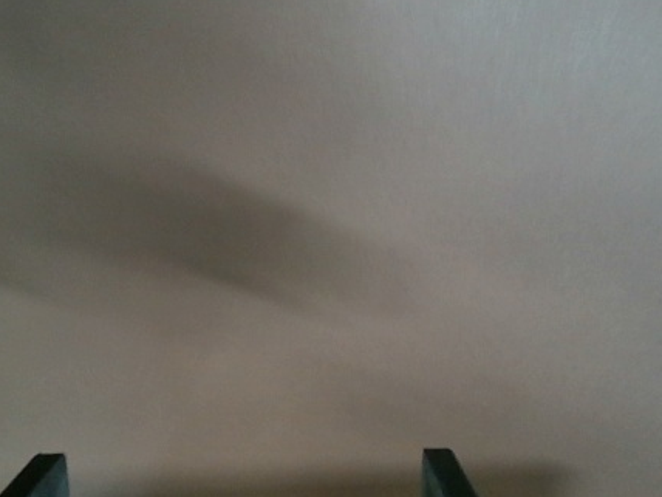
What's the z-distance of the spot at pixel [361, 113] from the camera?
A: 22.4 cm
B: 38.7 cm
C: 66.8 cm
-> A
Depth of the spot at pixel [407, 61] from the viewer?
A: 13.2 cm
B: 21.7 cm
C: 4.9 cm
D: 8.1 cm
-> B
Calculate the distance from the spot at pixel [262, 442] to the spot at pixel [452, 124].
A: 10.0 cm
B: 17.3 cm
-> B
Report the point-to-point distance between the spot at pixel [384, 390] and the spot at pixel [548, 307].
A: 8.1 cm
B: 12.5 cm
-> A
The spot at pixel [452, 124] closer than the spot at pixel [384, 390]?
A: Yes
B: No
-> A
How far does the camera sit from the spot at pixel [591, 138]?
A: 23.2 cm
B: 35.3 cm
-> A
